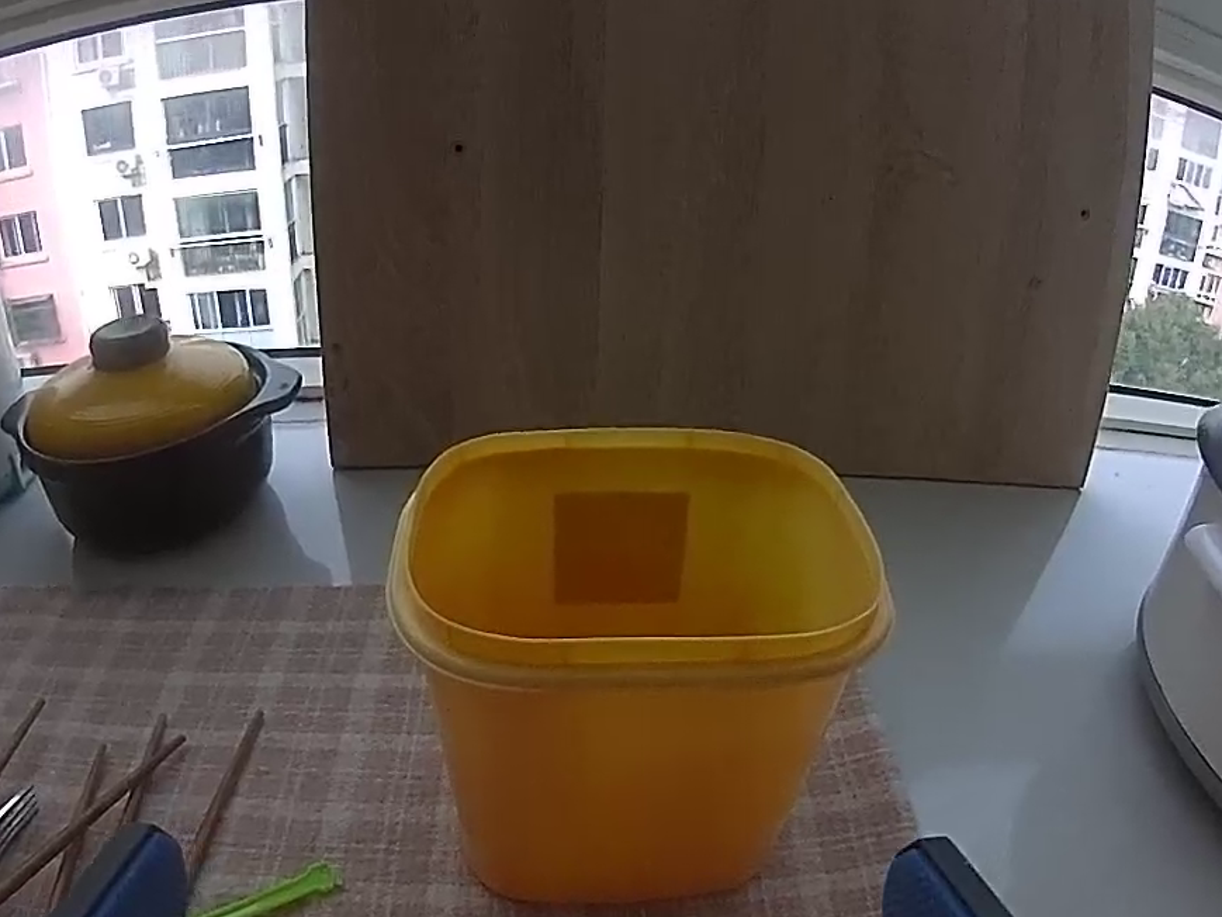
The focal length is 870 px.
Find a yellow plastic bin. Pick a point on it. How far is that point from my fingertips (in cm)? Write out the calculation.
Where the fingertips would meet: at (536, 819), depth ≈ 12.9 cm
Yellow plastic bin: at (719, 552), depth ≈ 32.4 cm
Ahead = object depth - fingertip depth = 32.4 - 12.9 = 19.5 cm
Right of the fingertips ≈ 7.1 cm
Down from the fingertips ≈ -4.8 cm
Total distance = sqrt(ahead^2 + right^2 + down^2) = sqrt(19.5^2 + 7.1^2 + (-4.8)^2) = 21.3 cm
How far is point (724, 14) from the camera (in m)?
0.411
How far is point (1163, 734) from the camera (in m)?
0.365
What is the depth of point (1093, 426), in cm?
53.7
